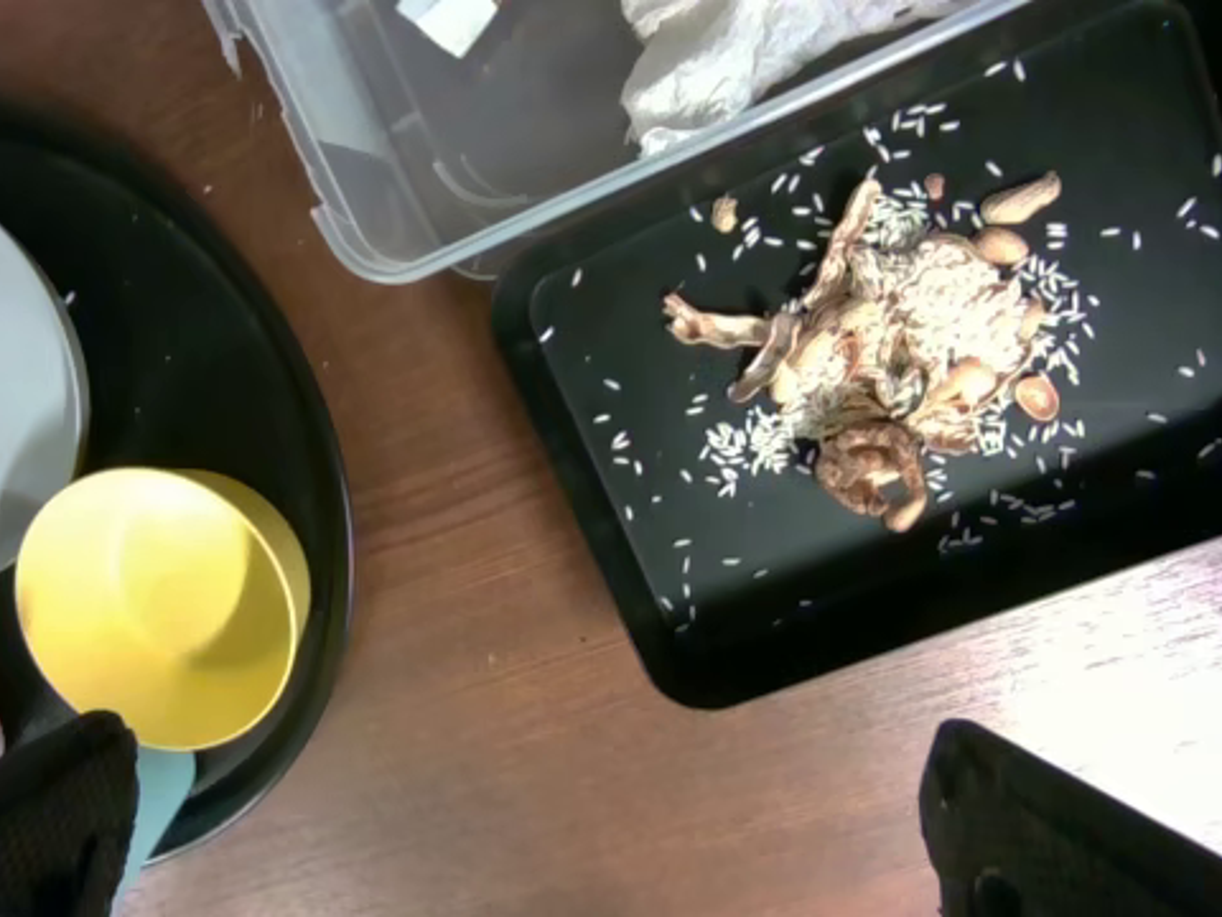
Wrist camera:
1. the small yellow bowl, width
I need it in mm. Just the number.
121
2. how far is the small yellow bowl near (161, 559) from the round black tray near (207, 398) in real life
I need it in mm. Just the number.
77
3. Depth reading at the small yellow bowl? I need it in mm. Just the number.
370
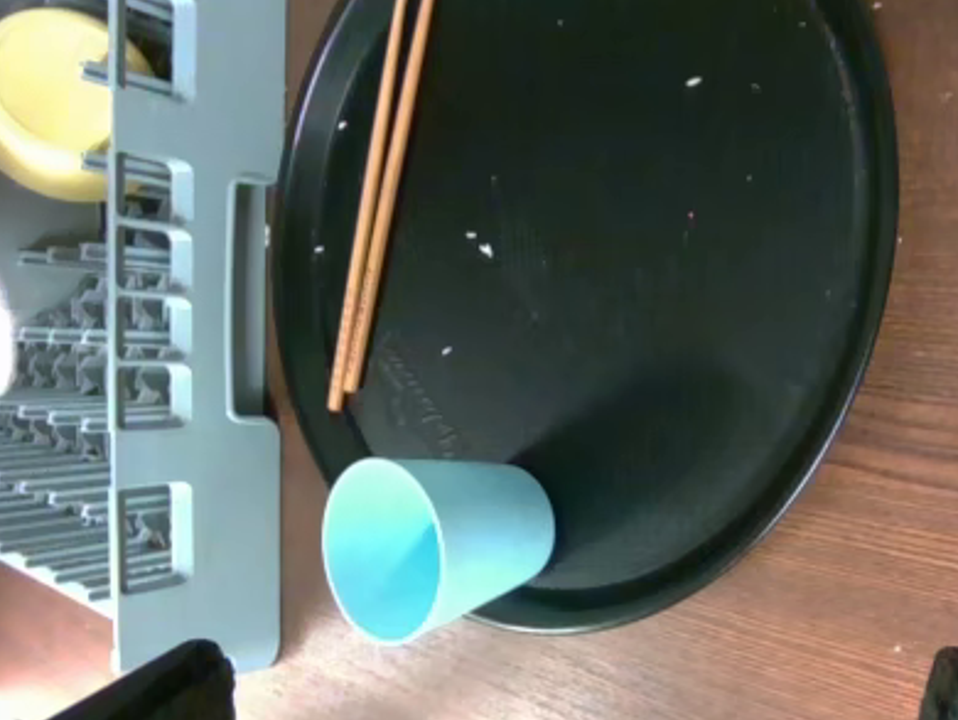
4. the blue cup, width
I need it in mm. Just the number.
65
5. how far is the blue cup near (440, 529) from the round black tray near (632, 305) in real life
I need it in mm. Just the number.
126
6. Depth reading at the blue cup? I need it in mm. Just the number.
304
